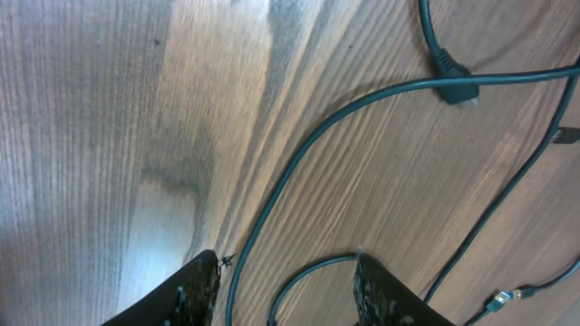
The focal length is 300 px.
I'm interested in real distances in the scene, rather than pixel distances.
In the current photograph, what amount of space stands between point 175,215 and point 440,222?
239mm

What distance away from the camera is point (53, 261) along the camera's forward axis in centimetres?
19.1

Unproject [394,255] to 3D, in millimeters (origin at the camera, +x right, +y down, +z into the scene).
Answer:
(101, 89, 286)

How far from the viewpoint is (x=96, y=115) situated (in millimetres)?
160

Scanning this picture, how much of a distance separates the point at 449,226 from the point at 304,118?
0.20 m

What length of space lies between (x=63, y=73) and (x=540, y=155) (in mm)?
382

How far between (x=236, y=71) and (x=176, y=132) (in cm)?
5.1

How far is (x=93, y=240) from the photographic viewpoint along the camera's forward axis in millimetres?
192

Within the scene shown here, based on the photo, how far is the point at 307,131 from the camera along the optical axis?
0.20 meters

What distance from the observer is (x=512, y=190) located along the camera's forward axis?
292mm

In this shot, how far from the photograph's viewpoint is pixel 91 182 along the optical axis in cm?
17.5

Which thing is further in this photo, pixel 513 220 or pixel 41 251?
pixel 513 220

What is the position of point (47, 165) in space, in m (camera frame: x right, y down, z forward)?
(-0.138, 0.001, 0.165)

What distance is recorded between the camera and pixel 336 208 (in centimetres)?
23.8

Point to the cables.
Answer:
[363, 100]

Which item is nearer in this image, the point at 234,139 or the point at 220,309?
the point at 234,139

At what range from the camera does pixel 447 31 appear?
195 millimetres

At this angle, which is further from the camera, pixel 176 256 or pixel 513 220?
pixel 513 220
